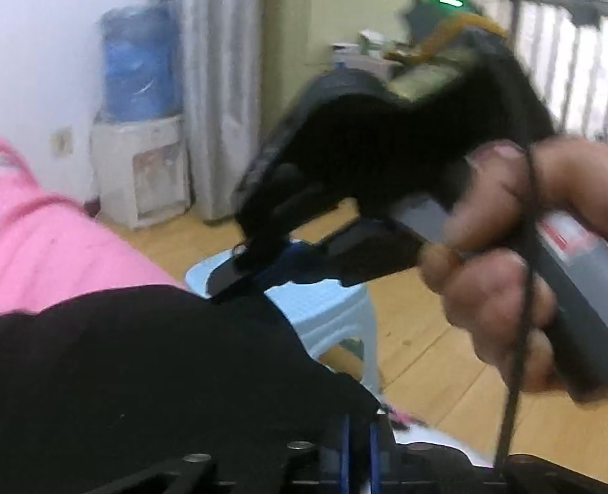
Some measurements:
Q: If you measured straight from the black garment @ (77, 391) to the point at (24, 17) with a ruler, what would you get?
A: Approximately 59.0 inches.
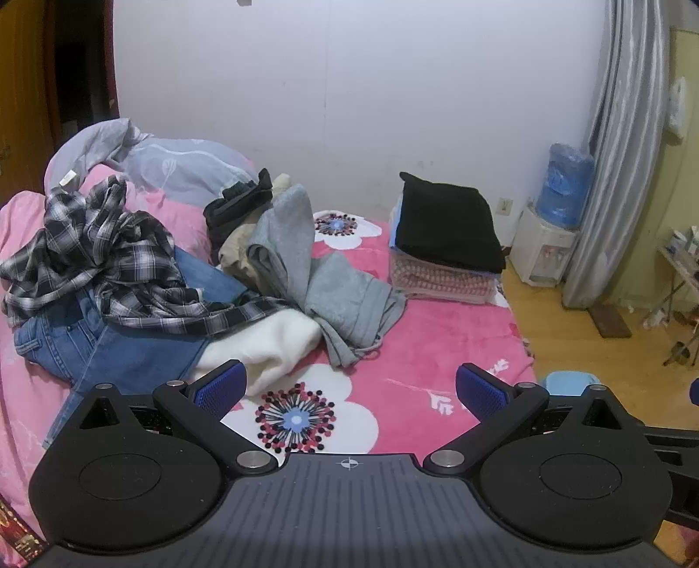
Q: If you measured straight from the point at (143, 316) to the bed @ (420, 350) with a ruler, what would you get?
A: Approximately 18.9 inches.
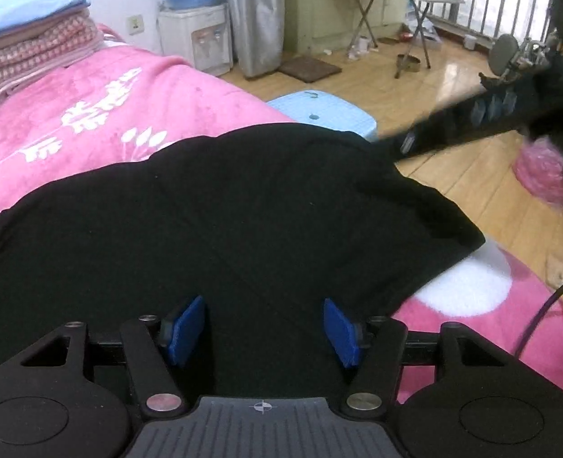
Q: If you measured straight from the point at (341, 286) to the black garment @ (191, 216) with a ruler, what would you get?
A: Approximately 3.6 inches.
